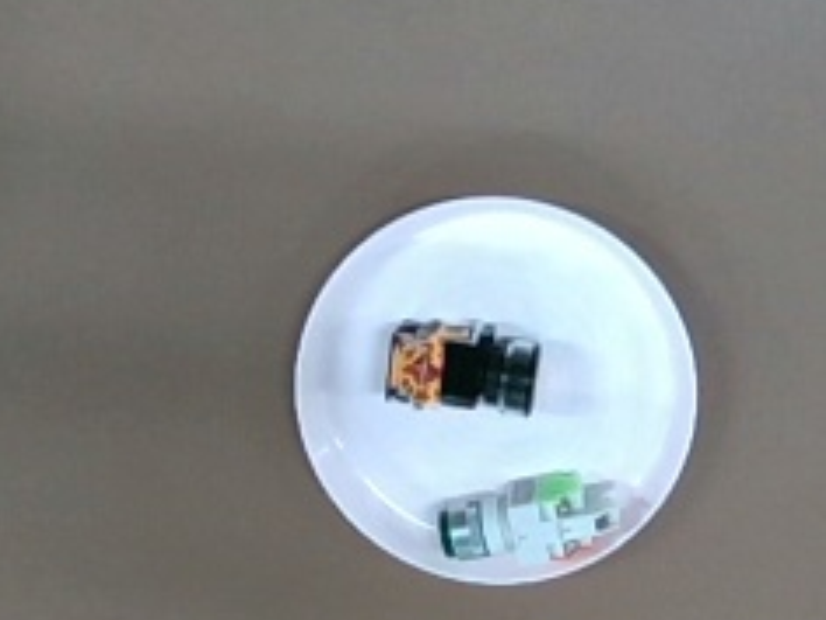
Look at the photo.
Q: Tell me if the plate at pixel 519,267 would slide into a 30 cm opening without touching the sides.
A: yep
